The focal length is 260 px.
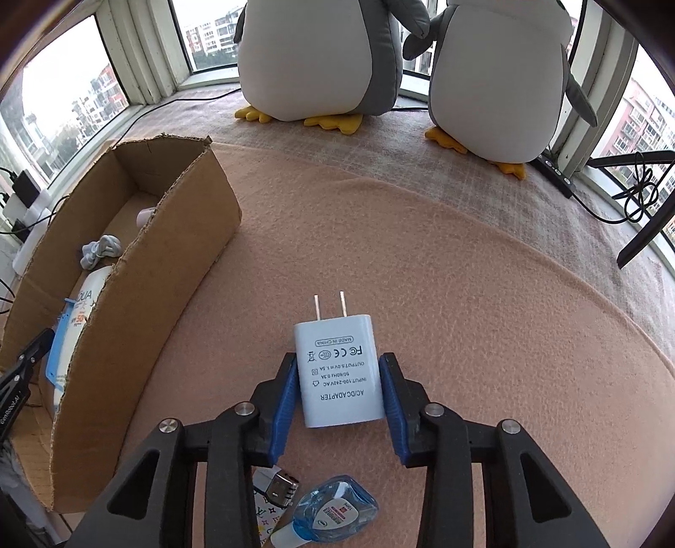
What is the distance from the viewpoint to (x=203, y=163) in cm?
10.5

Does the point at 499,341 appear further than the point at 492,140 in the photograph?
No

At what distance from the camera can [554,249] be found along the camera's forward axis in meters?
0.15

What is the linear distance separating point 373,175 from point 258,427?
0.598 feet

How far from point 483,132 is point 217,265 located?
0.23 metres

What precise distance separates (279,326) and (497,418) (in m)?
0.13

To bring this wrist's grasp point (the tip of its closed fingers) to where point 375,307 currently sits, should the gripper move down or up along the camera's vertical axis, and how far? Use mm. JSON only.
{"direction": "up", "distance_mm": 29}

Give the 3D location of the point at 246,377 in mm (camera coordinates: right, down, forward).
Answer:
(-48, 44, 125)

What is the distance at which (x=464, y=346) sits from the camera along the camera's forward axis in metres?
0.13

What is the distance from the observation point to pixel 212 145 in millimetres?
218

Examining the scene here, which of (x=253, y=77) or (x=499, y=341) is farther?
(x=253, y=77)

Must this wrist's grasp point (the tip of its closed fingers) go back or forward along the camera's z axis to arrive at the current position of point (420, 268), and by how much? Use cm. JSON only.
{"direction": "forward", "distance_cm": 1.9}

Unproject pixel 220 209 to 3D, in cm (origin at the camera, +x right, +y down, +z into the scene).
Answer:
(-6.8, -4.8, 13.4)

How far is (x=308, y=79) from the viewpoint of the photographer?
0.17m

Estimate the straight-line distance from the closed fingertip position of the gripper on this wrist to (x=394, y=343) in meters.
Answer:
0.03

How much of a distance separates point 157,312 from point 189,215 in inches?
2.11

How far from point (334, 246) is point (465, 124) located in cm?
16.1

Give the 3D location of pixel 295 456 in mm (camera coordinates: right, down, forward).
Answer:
(-21, 80, 108)

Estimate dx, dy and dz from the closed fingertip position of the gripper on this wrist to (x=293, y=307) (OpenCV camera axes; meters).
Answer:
(-0.026, -0.028, 0.011)

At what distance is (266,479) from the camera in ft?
0.32

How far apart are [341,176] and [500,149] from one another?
0.474 feet

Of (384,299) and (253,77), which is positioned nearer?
(384,299)

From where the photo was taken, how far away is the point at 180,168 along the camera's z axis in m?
0.14

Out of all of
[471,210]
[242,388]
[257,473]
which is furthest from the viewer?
[471,210]

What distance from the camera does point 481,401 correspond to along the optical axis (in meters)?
0.12

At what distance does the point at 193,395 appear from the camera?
0.396 ft

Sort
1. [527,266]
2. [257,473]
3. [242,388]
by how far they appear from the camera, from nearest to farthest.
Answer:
[257,473] < [242,388] < [527,266]
